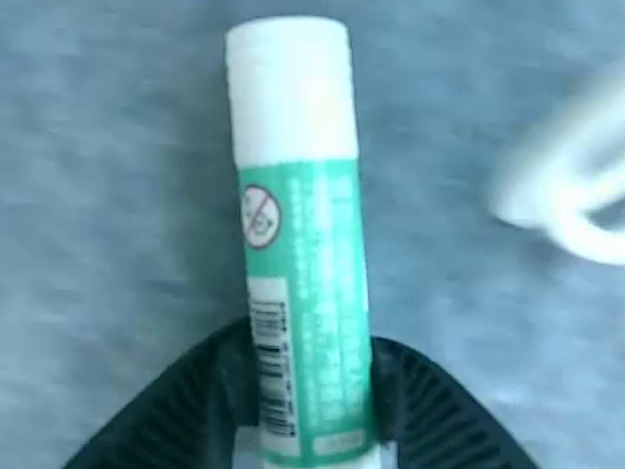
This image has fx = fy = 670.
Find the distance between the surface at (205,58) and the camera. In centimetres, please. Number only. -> 12.2
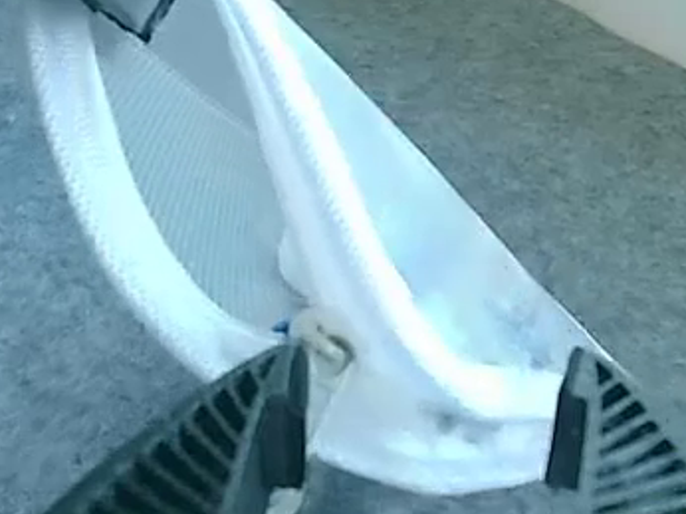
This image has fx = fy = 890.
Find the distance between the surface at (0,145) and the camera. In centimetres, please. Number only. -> 40.6
